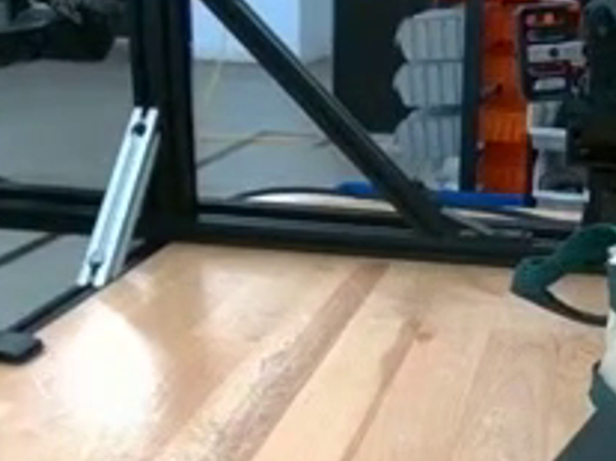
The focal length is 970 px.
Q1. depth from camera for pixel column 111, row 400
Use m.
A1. Approximately 0.555 m.

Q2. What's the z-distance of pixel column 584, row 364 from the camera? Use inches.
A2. Estimated at 22.6 in.

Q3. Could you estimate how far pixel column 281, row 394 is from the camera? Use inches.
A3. About 21.8 in from the camera.

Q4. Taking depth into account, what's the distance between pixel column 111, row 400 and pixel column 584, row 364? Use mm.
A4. About 272 mm apart.

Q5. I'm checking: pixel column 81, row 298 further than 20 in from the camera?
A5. Yep

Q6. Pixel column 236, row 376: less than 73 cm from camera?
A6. Yep

